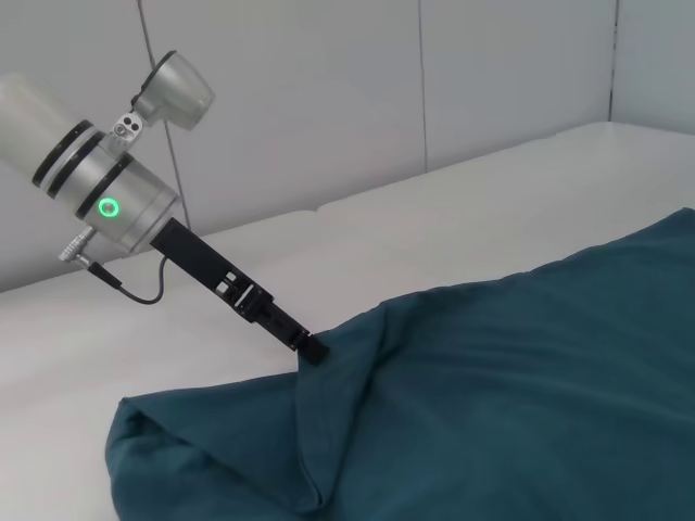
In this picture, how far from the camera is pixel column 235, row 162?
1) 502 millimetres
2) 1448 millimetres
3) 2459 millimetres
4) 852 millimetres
4)
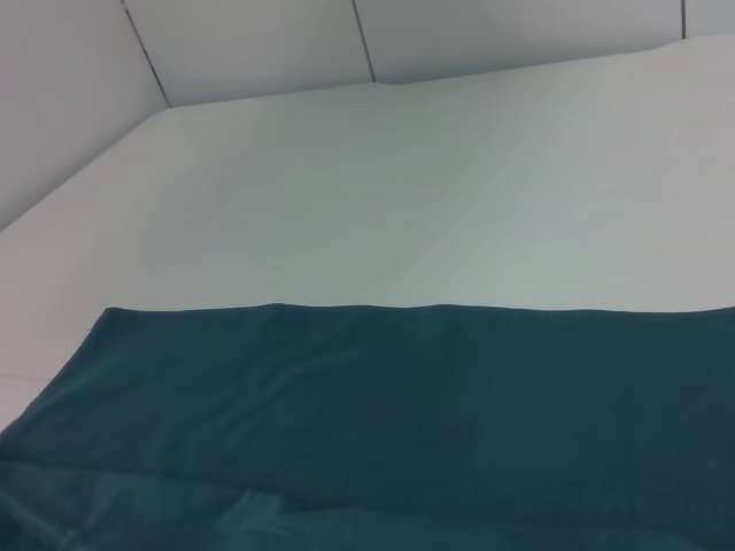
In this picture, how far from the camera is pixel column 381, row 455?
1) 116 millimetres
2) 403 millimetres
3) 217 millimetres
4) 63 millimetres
2)
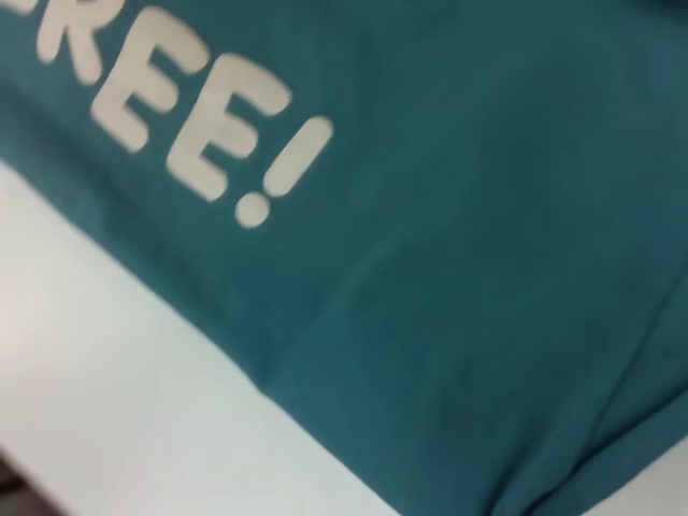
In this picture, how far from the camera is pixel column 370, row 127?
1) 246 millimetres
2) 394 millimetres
1)
